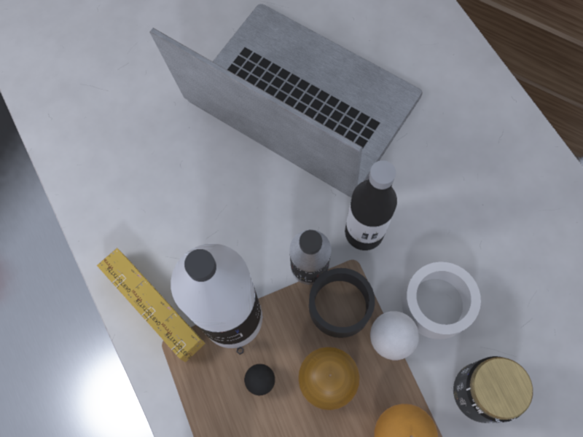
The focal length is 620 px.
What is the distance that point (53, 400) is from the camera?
57.64 inches

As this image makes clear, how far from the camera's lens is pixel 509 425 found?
33.71 inches

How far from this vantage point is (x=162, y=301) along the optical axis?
0.88 meters

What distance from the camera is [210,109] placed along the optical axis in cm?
98.7

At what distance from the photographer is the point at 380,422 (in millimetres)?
809

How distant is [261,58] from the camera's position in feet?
3.40

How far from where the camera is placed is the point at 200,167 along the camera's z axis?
98.8 centimetres

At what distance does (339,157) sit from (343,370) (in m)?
0.28

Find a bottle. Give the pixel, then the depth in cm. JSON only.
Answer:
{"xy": [372, 207], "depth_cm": 79.0}

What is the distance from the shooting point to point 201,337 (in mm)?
901

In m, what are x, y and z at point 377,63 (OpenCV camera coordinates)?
(0.145, -0.261, 1.045)

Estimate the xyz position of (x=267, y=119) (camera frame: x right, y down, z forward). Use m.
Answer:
(-0.034, -0.137, 0.865)

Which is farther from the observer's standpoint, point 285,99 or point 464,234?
point 285,99

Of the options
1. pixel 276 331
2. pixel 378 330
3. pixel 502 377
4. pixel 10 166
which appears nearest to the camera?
pixel 502 377

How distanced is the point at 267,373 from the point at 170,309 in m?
0.16

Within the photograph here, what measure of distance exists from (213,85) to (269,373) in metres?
0.41

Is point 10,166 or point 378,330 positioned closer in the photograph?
point 378,330

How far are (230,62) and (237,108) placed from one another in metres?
0.17
